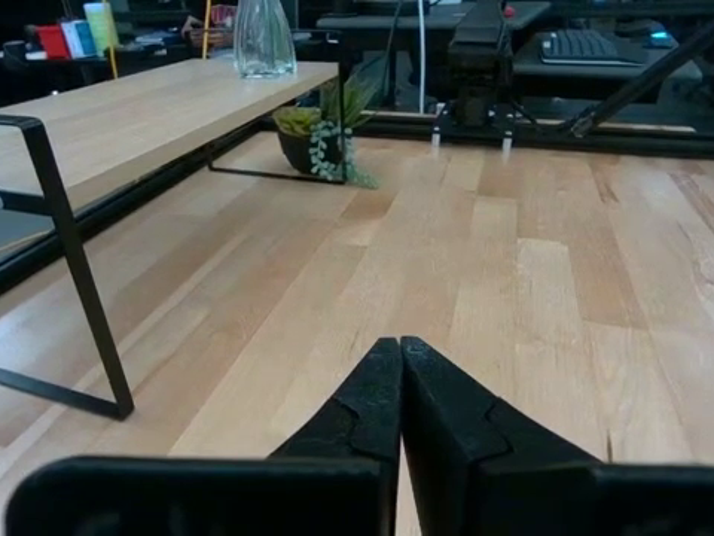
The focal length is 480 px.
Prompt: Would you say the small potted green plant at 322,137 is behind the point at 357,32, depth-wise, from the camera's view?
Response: no

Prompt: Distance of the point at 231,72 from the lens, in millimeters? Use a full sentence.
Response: The distance between the lens and the point at 231,72 is 503 millimeters.

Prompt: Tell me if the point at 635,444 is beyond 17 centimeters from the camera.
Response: yes

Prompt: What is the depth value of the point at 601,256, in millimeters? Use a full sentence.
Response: From where the picture was taken, the point at 601,256 is about 462 millimeters away.

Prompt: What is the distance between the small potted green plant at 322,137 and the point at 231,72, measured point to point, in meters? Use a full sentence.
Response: As the crow flies, the small potted green plant at 322,137 to the point at 231,72 is 0.143 meters.

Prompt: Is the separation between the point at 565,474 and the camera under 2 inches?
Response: yes

